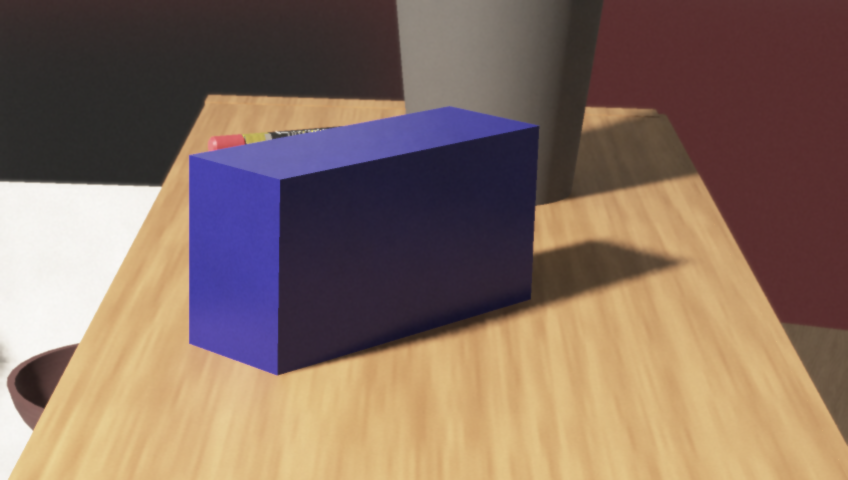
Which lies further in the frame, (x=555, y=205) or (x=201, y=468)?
(x=555, y=205)

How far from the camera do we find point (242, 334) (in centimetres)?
53.1

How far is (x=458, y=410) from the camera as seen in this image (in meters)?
0.504

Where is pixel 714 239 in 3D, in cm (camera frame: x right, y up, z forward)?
(9.6, 0.0, 66.9)

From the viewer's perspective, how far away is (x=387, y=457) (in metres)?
0.472

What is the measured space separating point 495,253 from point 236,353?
88mm

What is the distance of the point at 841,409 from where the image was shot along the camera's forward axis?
175.62 inches

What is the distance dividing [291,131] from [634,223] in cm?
15.5

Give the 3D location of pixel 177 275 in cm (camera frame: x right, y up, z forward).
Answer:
(-7.4, -1.1, 60.9)

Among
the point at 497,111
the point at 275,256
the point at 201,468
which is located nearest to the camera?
the point at 201,468

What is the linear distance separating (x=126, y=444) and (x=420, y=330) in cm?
11.4

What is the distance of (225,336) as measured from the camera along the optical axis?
0.536m

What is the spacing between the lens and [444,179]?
55.7cm

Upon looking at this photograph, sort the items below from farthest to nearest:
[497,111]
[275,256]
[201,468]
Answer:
1. [497,111]
2. [275,256]
3. [201,468]

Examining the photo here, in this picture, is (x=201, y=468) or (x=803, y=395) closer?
(x=201, y=468)

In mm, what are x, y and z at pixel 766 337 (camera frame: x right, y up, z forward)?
(96, -27, 569)

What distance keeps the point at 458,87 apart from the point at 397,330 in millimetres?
153

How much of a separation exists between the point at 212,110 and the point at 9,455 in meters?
0.169

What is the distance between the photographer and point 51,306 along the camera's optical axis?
860 mm

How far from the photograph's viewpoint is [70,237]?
852 millimetres

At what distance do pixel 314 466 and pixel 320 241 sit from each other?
80mm

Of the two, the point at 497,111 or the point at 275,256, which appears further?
the point at 497,111

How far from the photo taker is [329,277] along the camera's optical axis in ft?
1.743
